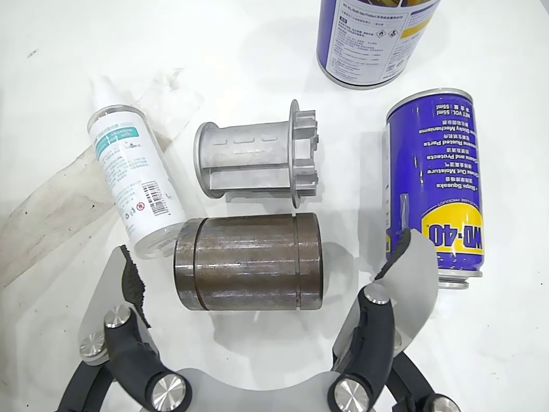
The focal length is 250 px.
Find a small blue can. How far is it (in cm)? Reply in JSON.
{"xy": [435, 186], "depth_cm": 11.5}
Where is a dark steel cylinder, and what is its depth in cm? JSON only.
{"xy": [247, 265], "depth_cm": 10.7}
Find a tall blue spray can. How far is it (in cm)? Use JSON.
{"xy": [368, 20], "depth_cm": 12.0}
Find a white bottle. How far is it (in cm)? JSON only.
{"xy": [130, 175], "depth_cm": 14.8}
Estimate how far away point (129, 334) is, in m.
0.075
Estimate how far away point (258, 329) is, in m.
0.160
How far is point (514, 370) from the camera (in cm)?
13.4
